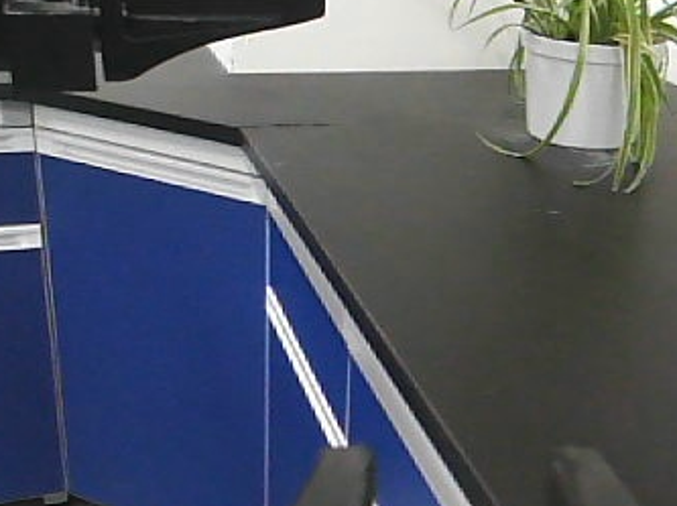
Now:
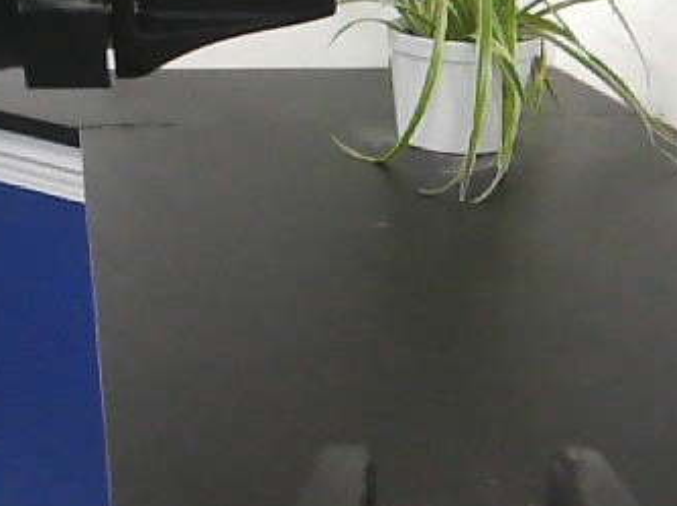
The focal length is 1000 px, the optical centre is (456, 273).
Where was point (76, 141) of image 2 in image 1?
[240, 140]
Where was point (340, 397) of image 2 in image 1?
[601, 358]
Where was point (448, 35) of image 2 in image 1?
[590, 38]
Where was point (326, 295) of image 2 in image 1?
[542, 274]
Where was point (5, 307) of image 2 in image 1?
[144, 299]
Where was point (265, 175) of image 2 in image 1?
[431, 170]
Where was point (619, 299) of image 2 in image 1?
out of view
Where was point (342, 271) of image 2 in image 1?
[546, 253]
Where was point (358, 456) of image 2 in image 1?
on the gripper
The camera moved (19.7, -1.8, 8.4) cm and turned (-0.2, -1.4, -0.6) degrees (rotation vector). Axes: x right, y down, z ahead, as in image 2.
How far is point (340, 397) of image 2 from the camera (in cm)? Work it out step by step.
In image 1: (601, 358)
Lens distortion: small
Without the rotation = (601, 358) rotated by (0.2, 1.4, 0.6) degrees = (625, 356)
Parallax in x = 625 - 340 = 285 px
Pixels from centre = 625 - 456 = 169 px
Depth = (focal length * move right - pixels from centre * move ahead) / parallax = (1000 * 19.7 - 169 * 8.4) / 285 = (19700 - 1419.6) / 285 = 18280.4 / 285 = 64.1 cm
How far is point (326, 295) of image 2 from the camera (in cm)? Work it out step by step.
In image 1: (542, 274)
Lens distortion: small
Without the rotation = (542, 274) rotated by (0.2, 1.4, 0.6) degrees = (567, 272)
Parallax in x = 567 - 326 = 241 px
Pixels from centre = 567 - 456 = 111 px
Depth = (focal length * move right - pixels from centre * move ahead) / parallax = (1000 * 19.7 - 111 * 8.4) / 241 = (19700 - 932.4) / 241 = 18767.6 / 241 = 77.9 cm
